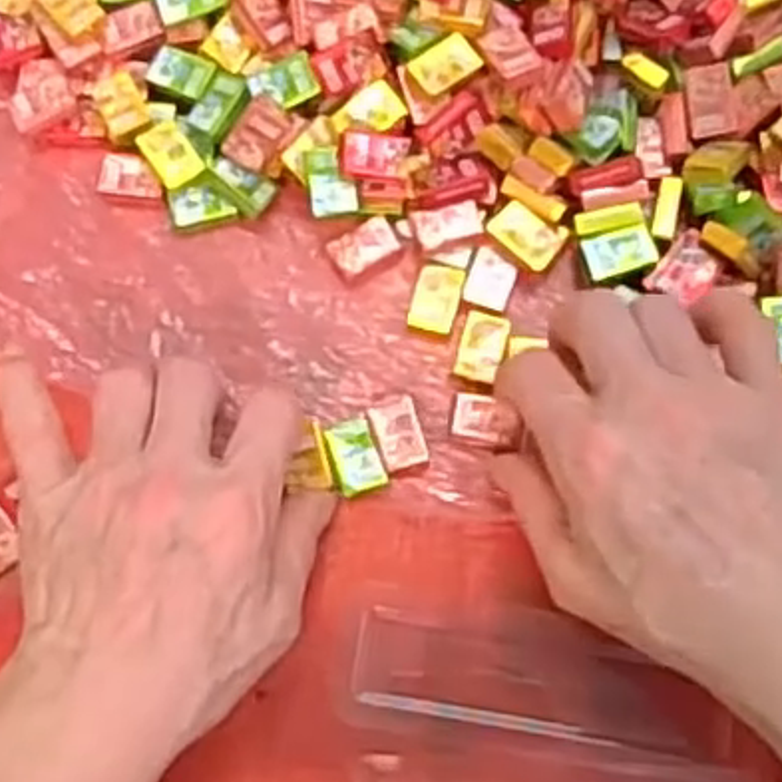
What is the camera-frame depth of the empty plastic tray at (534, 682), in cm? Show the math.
Edges: (351, 657), (722, 717)
Real span across the line of sight: about 12.7 cm
Apparent span = sqrt((722 - 351)^2 + (717 - 657)^2) = 376 px
Focal length: about 1200 px
Distance = focal length * real span / apparent span = 1200 * 12.7 / 376 = 40.5 cm
